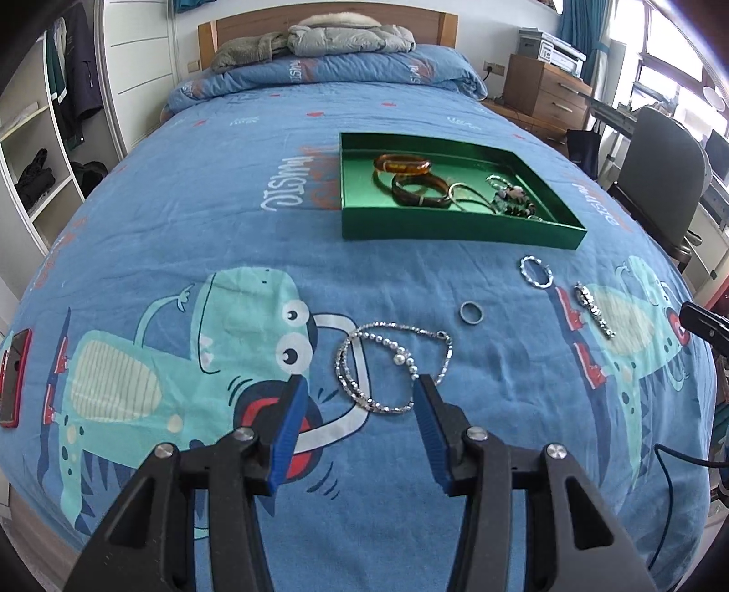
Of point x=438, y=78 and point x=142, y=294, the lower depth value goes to point x=142, y=294.
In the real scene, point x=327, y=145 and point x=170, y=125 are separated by 80.0 cm, point to point.
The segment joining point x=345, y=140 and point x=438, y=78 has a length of 110.9 cm.
